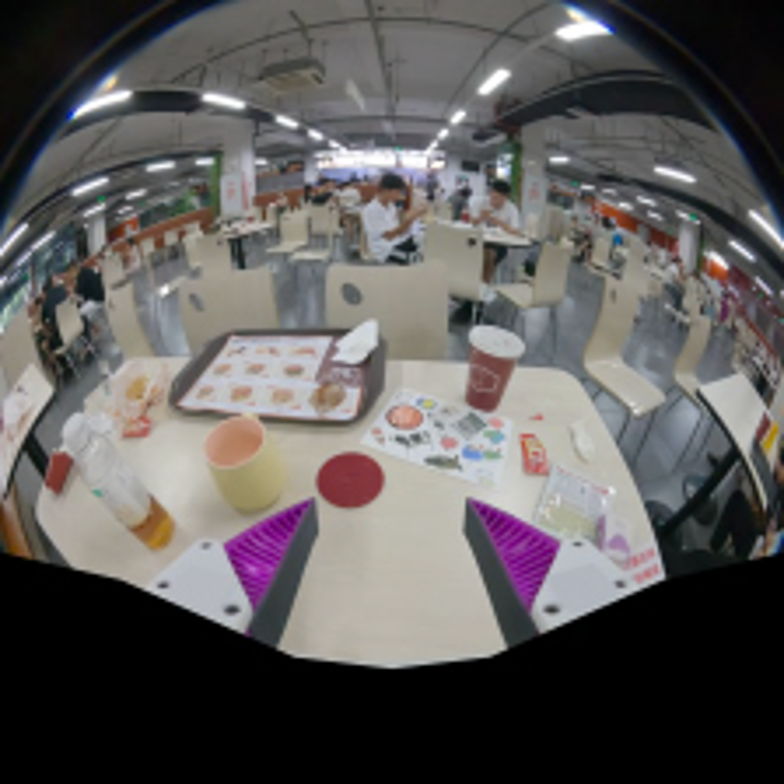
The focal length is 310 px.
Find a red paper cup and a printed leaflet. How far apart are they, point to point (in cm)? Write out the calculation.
Red paper cup: at (491, 369), depth ≈ 45.3 cm
Printed leaflet: at (446, 435), depth ≈ 46.6 cm
Gap across the image ≈ 12.4 cm
Depth gap = 46.6 - 45.3 = 1.3 cm
Distance = sqrt(gap across the image^2 + depth gap^2) = sqrt(12.4^2 + 1.3^2) = 12.5 cm
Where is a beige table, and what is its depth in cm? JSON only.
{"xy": [393, 579], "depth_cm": 28.9}
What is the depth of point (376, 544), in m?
0.325
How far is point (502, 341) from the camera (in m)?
0.464
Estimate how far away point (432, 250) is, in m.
1.665
